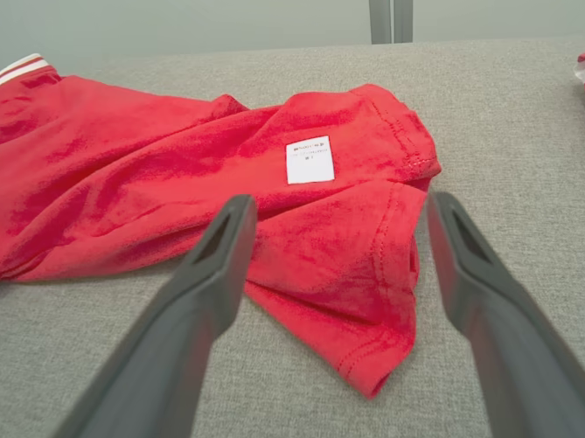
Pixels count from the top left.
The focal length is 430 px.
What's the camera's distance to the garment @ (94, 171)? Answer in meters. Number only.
0.275
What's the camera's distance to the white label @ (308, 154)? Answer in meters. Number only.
0.250
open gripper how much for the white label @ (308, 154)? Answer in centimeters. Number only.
2.6
